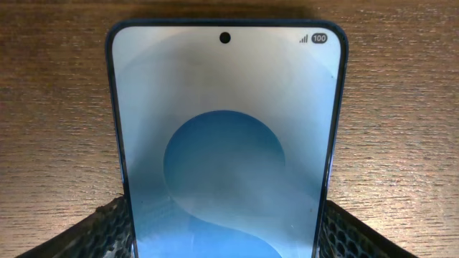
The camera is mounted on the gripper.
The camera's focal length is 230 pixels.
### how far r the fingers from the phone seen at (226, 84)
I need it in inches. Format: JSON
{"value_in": 2.1}

